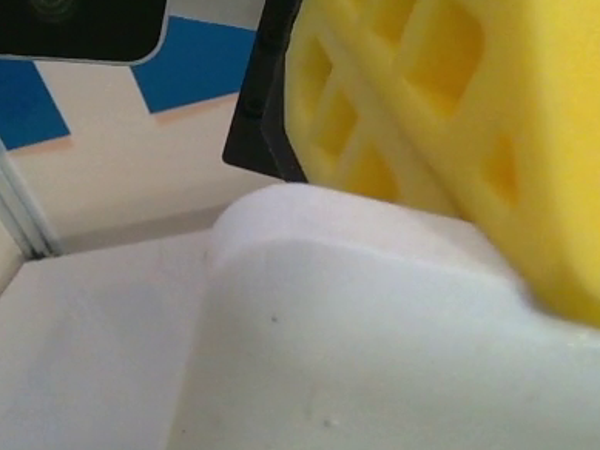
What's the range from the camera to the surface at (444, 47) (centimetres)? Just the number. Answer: 6.4
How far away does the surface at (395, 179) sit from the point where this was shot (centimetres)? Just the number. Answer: 7.0
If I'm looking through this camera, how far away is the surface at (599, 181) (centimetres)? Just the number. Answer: 5.0
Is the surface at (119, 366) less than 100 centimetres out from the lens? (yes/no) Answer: Yes
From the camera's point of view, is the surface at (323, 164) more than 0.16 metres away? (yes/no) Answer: No
